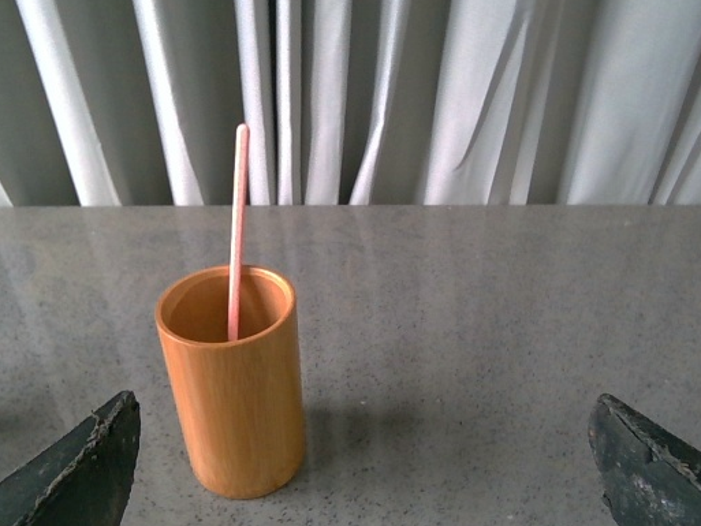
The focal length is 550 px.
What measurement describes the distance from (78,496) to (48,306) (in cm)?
51.6

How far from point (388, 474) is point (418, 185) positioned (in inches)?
17.64

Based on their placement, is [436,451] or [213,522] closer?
[213,522]

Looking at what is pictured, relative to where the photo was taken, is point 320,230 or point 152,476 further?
point 320,230

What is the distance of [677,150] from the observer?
0.674 metres

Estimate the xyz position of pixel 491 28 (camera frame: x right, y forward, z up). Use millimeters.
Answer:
(146, 584, 245)

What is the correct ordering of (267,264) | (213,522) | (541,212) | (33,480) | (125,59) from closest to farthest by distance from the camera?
(33,480)
(213,522)
(267,264)
(125,59)
(541,212)

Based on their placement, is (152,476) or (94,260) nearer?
(152,476)

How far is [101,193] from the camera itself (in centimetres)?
70.0

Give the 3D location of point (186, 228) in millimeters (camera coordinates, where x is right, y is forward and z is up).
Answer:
(-200, 655, 42)

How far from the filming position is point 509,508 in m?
0.344

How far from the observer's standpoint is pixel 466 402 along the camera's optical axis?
42.1 centimetres

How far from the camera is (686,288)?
0.559 metres

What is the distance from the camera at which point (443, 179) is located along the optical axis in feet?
2.282

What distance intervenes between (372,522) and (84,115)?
0.565 m

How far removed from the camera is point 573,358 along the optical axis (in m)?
0.468

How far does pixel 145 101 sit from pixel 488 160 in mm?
429

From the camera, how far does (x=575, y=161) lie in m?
0.703

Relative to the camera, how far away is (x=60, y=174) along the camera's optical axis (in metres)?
0.721

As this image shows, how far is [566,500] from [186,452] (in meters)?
0.257

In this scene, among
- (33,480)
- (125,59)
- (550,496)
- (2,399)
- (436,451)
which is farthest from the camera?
(125,59)

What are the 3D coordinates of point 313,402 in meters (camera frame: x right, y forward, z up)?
(-0.029, 0.417, -0.108)

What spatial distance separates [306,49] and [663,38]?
1.234 feet
